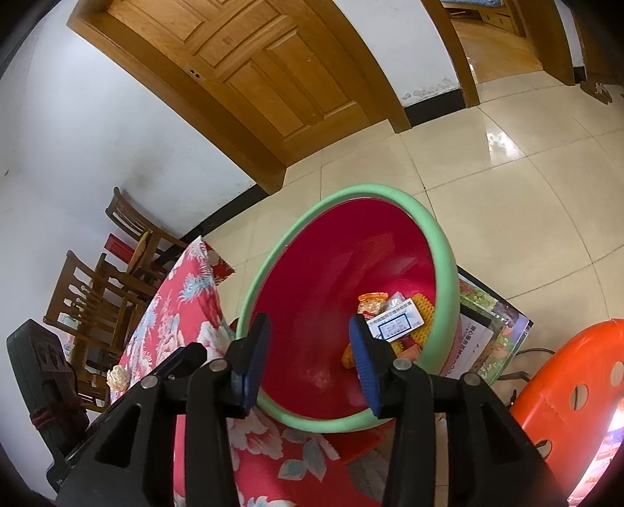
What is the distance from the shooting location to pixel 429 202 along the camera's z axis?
2.643ft

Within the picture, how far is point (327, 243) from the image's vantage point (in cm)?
32.1

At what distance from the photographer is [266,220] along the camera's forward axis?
1437 millimetres

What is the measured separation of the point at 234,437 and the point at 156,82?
148.9 centimetres

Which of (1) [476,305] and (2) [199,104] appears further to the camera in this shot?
(2) [199,104]

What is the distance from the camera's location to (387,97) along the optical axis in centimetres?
93.4

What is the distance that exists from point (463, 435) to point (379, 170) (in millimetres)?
1143

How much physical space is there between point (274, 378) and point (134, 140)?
1685 mm

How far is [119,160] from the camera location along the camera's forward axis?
4.030 ft

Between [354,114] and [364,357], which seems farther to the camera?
[354,114]

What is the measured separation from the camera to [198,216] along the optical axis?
174.8 centimetres

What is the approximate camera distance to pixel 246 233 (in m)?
1.51

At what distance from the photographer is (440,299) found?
14.0 centimetres

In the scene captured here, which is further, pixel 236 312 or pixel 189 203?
pixel 189 203

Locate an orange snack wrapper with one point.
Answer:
(373, 304)

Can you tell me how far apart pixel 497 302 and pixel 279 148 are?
1.50 meters

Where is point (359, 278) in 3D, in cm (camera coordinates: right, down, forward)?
(8.0, 3.2, 37.9)

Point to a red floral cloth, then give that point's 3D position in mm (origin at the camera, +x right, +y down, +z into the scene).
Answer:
(187, 312), at (-187, 83, 326)

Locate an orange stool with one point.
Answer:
[577, 374]

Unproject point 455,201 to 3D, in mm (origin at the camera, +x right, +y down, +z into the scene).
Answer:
(527, -208, 737)

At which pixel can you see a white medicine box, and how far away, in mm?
(396, 322), 348 mm
